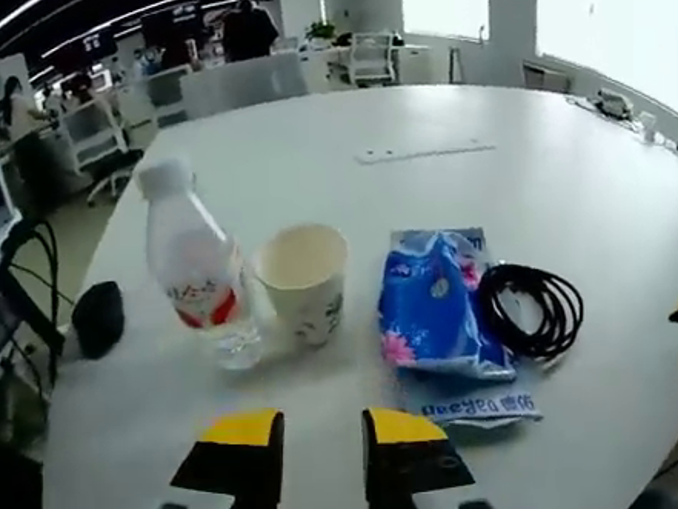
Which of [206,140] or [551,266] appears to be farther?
[206,140]

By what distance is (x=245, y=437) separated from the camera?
0.09m

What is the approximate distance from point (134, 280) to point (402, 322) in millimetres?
308

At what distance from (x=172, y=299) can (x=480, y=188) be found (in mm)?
436

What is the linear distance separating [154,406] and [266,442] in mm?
195

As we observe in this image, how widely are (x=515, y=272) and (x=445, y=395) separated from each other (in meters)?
0.15

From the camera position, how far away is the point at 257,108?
923 millimetres

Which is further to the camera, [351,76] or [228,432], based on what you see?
[351,76]

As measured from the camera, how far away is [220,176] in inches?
20.96

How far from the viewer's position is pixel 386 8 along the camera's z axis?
12.451 feet

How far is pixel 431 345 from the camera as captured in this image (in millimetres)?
224

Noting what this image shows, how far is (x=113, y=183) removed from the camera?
219.2 centimetres

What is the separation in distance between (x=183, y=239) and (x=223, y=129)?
2.345 feet

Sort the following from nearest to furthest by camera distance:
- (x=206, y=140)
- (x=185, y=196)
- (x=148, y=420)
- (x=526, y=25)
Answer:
(x=185, y=196), (x=148, y=420), (x=206, y=140), (x=526, y=25)

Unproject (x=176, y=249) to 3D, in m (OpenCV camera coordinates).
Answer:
(-0.091, -0.003, 0.165)

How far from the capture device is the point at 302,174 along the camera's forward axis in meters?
0.51

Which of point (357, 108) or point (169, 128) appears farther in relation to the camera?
point (169, 128)

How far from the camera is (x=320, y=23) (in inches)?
119.70

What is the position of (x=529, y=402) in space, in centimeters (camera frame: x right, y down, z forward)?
(14.2, 10.6, 19.1)

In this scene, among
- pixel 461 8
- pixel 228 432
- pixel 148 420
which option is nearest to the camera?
pixel 228 432

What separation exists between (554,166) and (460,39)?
337.2cm

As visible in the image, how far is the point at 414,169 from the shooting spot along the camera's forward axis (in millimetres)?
502

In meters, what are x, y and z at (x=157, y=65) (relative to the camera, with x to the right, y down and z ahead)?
(-1.753, -1.902, 2.439)
